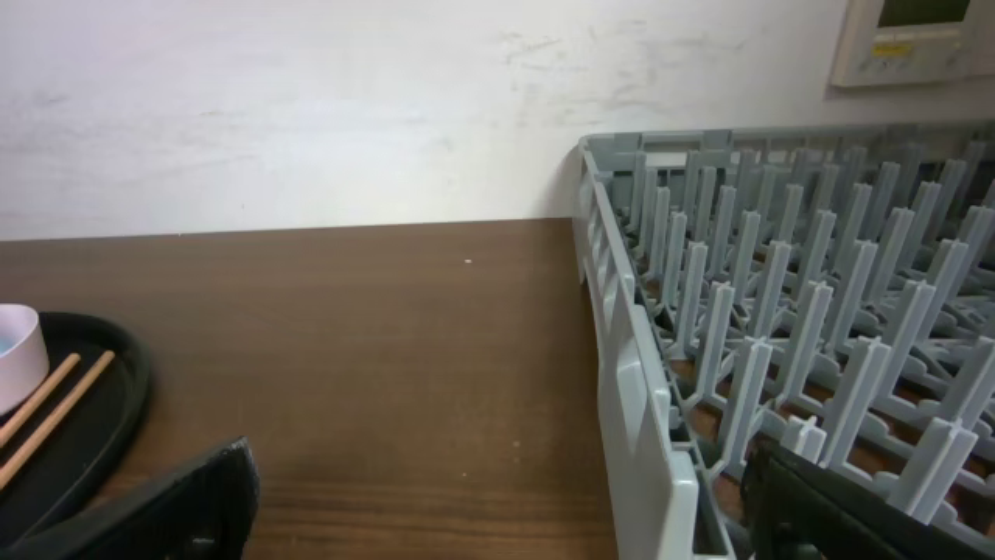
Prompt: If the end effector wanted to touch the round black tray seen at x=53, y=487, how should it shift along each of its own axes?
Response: Left by 26.4 cm / down by 16.7 cm / forward by 14.6 cm

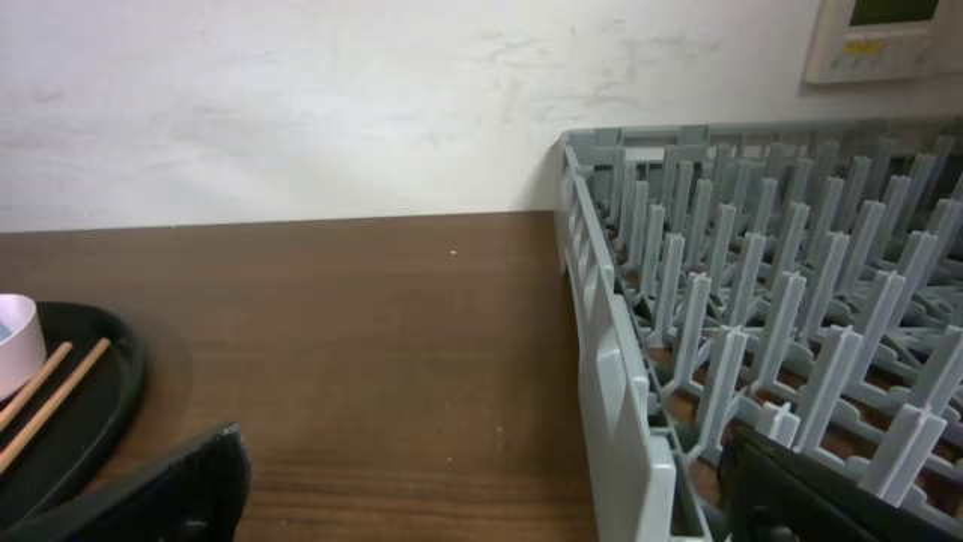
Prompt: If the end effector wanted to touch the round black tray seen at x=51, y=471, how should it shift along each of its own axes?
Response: Left by 26.3 cm / down by 16.7 cm / forward by 14.6 cm

